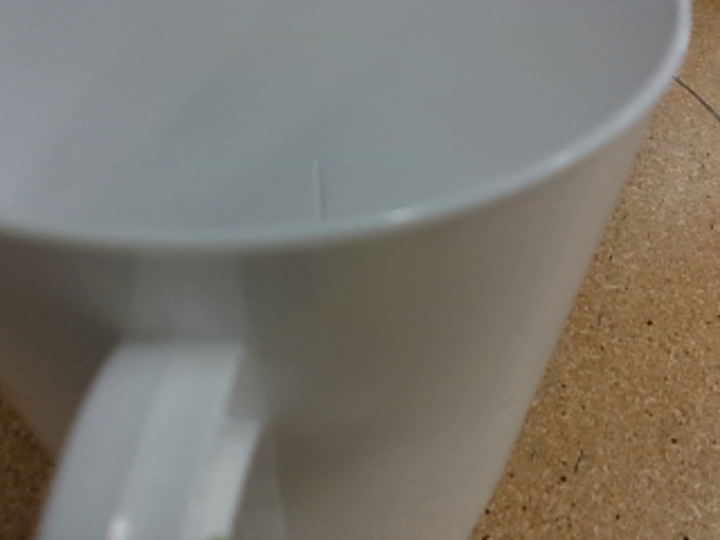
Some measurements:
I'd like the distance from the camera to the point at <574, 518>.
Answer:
18.8cm.
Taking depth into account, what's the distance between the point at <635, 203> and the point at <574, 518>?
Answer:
14.0cm.
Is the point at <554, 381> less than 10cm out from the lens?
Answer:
No.
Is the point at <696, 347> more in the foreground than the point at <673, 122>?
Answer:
Yes.
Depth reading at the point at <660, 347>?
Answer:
23.0cm.
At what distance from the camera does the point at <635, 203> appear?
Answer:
27.9cm.
